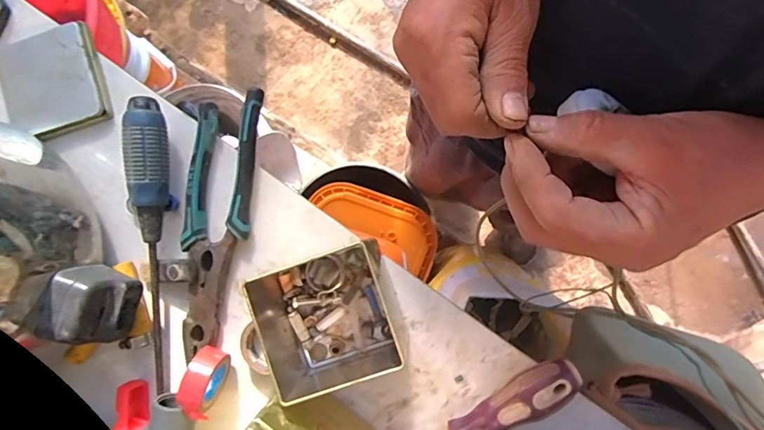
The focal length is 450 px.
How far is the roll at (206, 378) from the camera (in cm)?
35.2
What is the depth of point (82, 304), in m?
0.30
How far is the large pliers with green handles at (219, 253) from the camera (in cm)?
36.1
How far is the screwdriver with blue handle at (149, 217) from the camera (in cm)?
36.0
